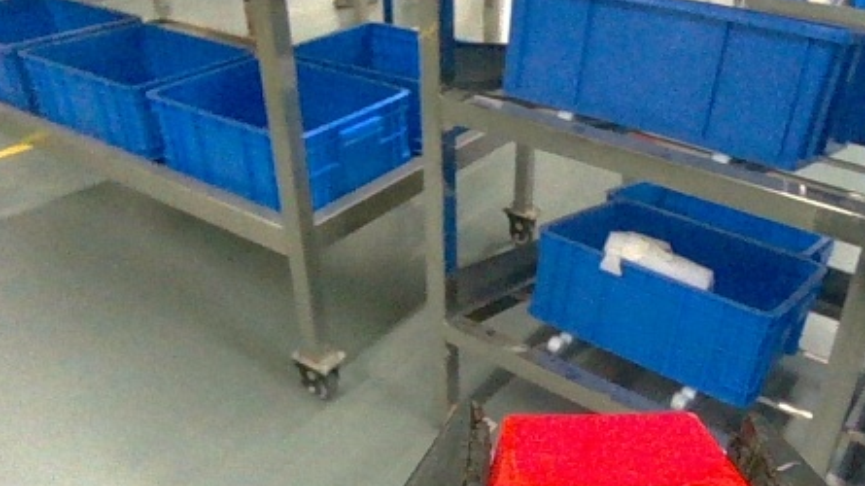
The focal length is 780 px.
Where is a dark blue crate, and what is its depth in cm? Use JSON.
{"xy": [230, 164], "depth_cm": 148.6}
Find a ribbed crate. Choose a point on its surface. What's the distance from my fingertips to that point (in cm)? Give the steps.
Where the fingertips would meet: at (597, 442), depth ≈ 10.1 cm
Ribbed crate: at (718, 339), depth ≈ 119.1 cm
Ahead = object depth − fingertip depth = 119.1 − 10.1 = 109.0 cm
Right of the fingertips ≈ 28.1 cm
Down from the fingertips ≈ 9.0 cm
Total distance = √(ahead² + right² + down²) = √(109.0² + 28.1² + 9.0²) = 112.9 cm
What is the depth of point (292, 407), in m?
1.573
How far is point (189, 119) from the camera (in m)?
1.499
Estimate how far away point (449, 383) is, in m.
1.453
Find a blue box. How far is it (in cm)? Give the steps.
Location: (753, 92)
Opposite edges: (678, 138), (705, 3)
Size in the image = √((705 − 678)² + (138 − 3)²) = 138 px
Actual size ≈ 17.1 cm
Depth = focal length × actual size ÷ size in the image = 780 × 17.1 ÷ 138 = 96.7 cm
